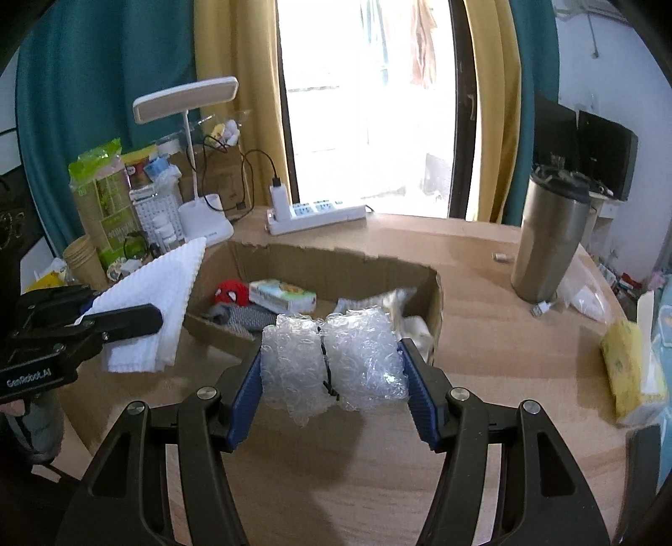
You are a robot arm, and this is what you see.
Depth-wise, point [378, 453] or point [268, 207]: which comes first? point [378, 453]
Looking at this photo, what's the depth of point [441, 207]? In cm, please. 180.5
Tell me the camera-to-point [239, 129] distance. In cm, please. 49.4
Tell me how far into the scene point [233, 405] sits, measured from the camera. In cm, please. 7.2
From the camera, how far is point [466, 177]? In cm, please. 108.5
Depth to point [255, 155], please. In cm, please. 58.6
